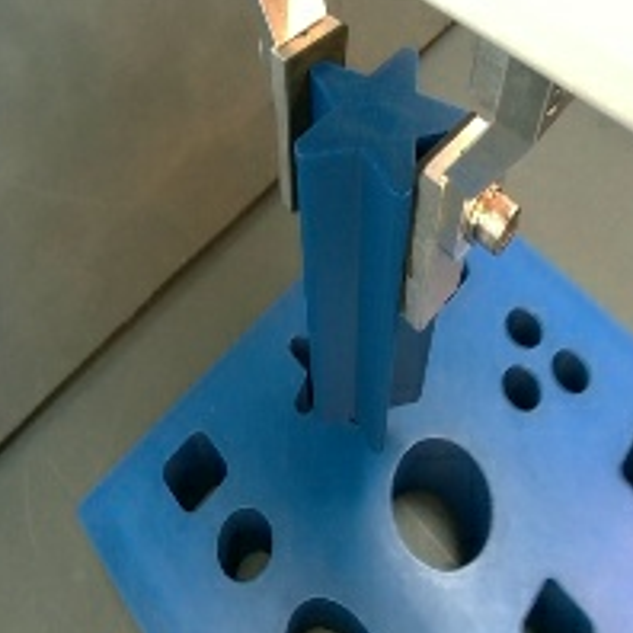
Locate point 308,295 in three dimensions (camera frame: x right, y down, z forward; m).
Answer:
(-0.002, -0.004, 0.145)

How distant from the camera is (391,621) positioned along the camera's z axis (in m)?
0.19

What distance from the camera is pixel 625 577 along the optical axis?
0.20m

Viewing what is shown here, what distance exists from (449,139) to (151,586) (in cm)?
16.9

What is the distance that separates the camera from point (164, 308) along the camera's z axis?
321 mm

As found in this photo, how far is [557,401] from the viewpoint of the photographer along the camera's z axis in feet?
0.76

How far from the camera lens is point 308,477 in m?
0.22

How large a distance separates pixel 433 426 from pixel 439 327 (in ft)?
0.14

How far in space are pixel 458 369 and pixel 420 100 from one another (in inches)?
5.28

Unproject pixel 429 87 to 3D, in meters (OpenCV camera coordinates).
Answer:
(0.096, -0.145, 0.424)

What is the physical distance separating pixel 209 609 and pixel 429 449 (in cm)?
10.9

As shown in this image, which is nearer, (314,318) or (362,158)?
(362,158)

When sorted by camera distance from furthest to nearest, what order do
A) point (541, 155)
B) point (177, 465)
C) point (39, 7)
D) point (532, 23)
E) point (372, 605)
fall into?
1. point (541, 155)
2. point (39, 7)
3. point (177, 465)
4. point (372, 605)
5. point (532, 23)

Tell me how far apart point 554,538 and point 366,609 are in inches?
3.26

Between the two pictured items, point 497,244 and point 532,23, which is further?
point 497,244

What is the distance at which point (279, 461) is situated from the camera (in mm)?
220

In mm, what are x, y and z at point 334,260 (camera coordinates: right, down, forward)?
(5, -11, 137)

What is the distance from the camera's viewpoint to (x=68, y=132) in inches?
10.86

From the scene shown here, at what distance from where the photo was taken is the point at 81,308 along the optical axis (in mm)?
293

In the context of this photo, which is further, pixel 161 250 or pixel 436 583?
pixel 161 250

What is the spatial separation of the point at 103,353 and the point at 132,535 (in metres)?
0.12

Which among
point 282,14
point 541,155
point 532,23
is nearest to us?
point 532,23

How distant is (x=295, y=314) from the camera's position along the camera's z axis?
25.4 centimetres
